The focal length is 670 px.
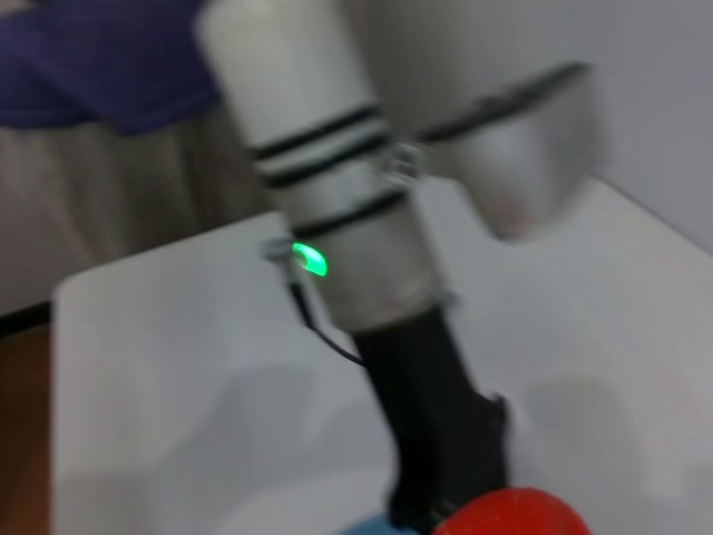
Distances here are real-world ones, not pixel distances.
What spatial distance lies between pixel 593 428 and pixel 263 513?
231mm

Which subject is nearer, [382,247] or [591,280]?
[382,247]

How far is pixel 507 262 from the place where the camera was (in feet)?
2.051

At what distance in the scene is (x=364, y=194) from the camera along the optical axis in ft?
0.976

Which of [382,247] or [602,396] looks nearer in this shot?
[382,247]

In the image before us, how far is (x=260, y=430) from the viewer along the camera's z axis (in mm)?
513

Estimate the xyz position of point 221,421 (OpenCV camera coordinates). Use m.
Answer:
(-0.111, 0.119, 0.528)

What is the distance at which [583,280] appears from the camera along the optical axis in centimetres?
58.9

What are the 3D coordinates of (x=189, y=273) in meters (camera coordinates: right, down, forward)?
(-0.179, 0.005, 0.694)

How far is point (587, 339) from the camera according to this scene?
20.92 inches

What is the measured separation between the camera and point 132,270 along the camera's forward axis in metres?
0.718

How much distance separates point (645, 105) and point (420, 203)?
238mm

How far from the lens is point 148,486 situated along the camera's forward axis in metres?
0.491

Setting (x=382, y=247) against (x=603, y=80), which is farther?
(x=603, y=80)

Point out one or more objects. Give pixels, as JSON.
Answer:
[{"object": "purple cloth", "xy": [99, 57]}]

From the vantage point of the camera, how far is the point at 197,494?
0.479 m

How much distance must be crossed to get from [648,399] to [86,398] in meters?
0.445

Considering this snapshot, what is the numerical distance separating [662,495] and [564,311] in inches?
7.00
